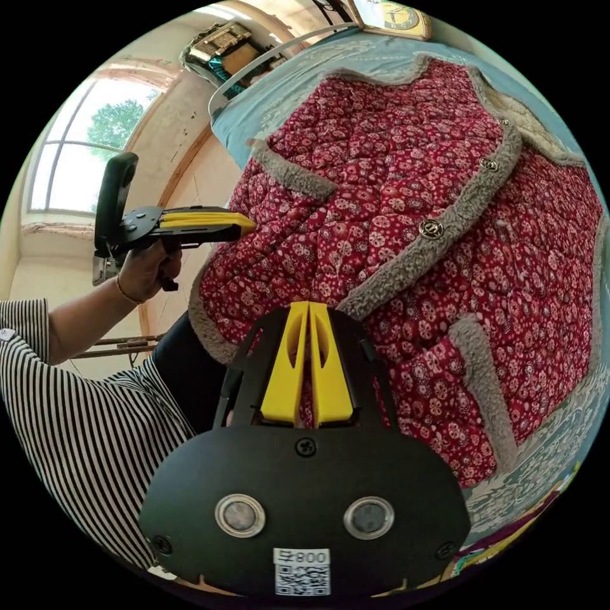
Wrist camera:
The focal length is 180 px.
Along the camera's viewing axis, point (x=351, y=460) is 4.1 centimetres out.
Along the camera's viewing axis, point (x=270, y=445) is 4.4 centimetres out.
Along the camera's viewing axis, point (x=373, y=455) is 4.1 centimetres out.
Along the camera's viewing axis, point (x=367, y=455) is 4.2 centimetres out.
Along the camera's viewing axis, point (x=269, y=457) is 4.1 centimetres out.
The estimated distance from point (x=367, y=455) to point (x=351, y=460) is 0.5 centimetres.
